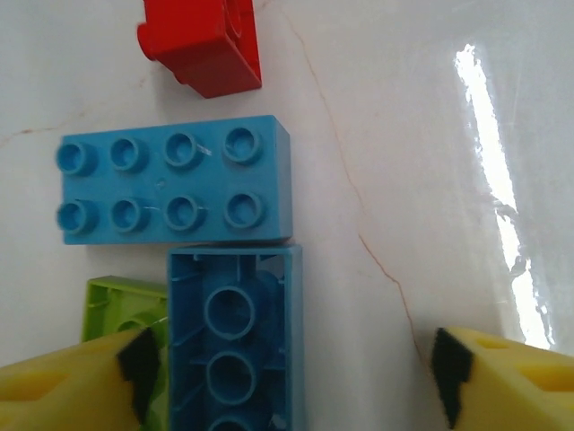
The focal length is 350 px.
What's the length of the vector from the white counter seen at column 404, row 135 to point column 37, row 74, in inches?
roughly 5.1 in

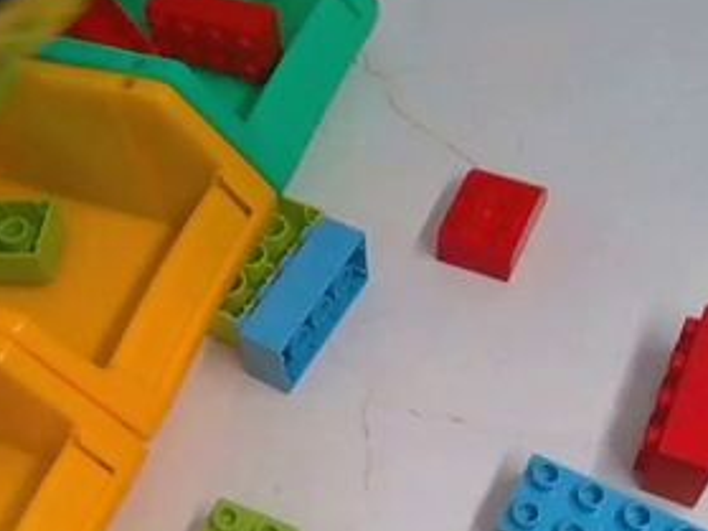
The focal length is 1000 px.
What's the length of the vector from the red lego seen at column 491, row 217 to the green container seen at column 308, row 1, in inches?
roughly 5.6 in

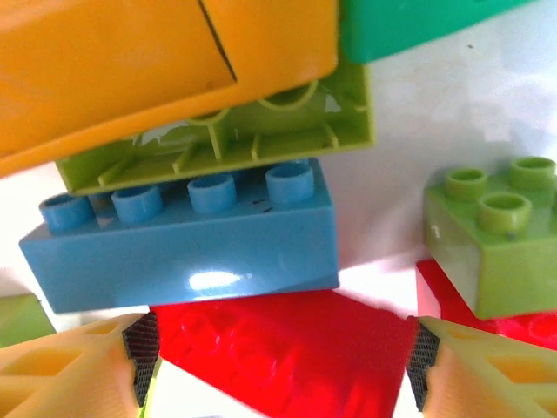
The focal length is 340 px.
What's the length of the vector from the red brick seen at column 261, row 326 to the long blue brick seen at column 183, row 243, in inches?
roughly 1.4 in

